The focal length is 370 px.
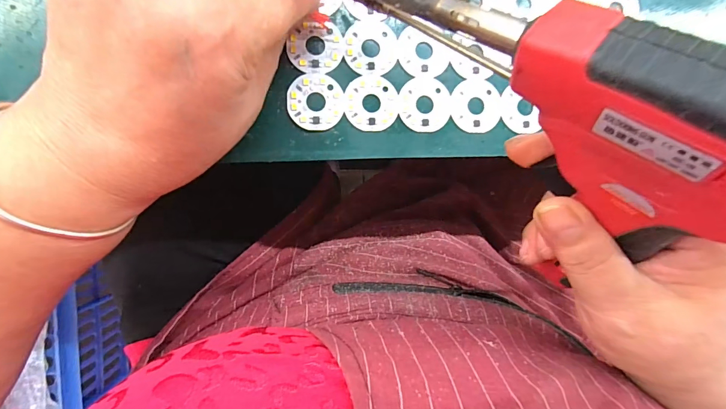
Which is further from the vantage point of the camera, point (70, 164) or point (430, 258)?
point (430, 258)

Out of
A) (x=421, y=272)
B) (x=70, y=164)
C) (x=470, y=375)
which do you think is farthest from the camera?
(x=421, y=272)

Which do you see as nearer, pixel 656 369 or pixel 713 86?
pixel 713 86

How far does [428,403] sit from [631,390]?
0.338ft

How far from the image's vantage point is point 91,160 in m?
0.144

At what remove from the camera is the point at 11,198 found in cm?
13.6

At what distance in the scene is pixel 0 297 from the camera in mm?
149

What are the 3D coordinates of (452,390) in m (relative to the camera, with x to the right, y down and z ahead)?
(0.037, 0.077, 0.153)

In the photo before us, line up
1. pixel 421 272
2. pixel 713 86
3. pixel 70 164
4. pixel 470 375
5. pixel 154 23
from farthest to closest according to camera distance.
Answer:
pixel 421 272 → pixel 470 375 → pixel 70 164 → pixel 154 23 → pixel 713 86

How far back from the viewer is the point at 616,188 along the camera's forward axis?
0.436ft

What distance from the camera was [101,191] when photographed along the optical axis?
5.89 inches

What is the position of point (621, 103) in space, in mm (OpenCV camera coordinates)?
(75, -30, 107)

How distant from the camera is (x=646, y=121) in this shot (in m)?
0.105

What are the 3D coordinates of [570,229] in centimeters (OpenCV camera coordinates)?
(8.4, 1.0, 14.9)

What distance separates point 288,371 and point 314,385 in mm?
12

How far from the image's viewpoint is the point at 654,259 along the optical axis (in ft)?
0.512

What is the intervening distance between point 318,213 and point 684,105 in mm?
255

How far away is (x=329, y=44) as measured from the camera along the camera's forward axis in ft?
0.663

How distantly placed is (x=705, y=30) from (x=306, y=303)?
310mm

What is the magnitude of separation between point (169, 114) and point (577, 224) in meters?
0.164

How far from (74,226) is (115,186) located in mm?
23

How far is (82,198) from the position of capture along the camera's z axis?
147 millimetres

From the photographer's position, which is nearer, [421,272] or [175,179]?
[175,179]
